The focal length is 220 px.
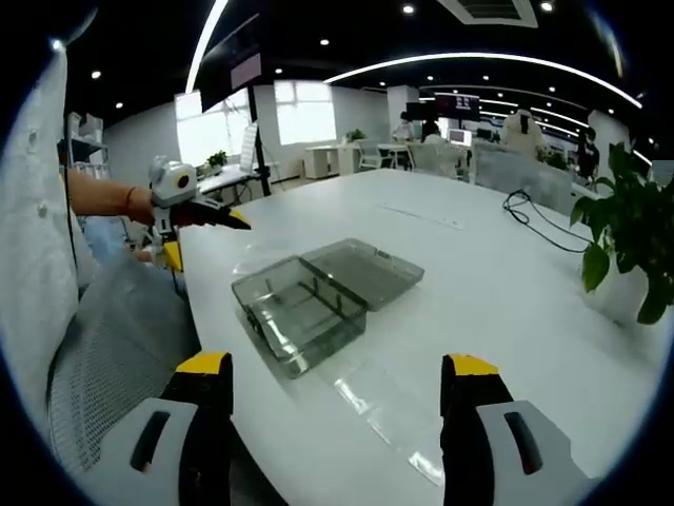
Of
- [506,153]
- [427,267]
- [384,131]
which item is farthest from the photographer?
[384,131]

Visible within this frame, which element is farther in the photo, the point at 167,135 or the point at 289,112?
the point at 289,112

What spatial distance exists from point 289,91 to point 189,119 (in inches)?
97.63

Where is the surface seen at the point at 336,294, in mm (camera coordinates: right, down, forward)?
(-2, 48, 288)

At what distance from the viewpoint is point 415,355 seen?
8.78 inches

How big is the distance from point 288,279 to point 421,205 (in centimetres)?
50.8

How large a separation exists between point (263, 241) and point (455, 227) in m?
0.474

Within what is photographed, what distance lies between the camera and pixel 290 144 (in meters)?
4.820

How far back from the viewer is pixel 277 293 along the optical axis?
339 mm

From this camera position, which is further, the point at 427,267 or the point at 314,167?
the point at 314,167

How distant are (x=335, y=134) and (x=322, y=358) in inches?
241.79

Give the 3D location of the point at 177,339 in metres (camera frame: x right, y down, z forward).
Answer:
(-0.234, 0.119, 0.247)

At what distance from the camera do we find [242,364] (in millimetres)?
227

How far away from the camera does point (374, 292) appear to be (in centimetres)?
28.9

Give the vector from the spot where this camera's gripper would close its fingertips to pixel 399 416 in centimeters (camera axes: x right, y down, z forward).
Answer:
(5.4, 8.6, 3.8)

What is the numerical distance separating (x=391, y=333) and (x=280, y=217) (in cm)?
51.0

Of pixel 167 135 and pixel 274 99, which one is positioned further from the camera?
pixel 274 99

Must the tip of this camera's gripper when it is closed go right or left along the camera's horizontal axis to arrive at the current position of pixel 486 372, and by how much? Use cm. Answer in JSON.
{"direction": "right", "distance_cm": 6.7}

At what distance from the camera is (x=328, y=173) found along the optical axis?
16.178 ft

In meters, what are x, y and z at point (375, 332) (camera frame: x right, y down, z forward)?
(0.046, 0.091, 0.260)

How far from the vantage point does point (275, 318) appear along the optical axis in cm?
29.1

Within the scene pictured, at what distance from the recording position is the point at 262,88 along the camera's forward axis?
12.730 feet

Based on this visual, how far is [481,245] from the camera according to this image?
1.370ft

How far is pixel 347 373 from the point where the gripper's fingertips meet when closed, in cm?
10.8

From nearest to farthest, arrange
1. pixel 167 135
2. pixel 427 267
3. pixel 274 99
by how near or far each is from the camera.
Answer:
pixel 427 267, pixel 167 135, pixel 274 99

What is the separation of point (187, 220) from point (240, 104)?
514.1 centimetres

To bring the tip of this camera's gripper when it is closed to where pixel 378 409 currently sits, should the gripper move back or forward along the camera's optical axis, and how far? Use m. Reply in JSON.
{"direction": "forward", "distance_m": 0.048}
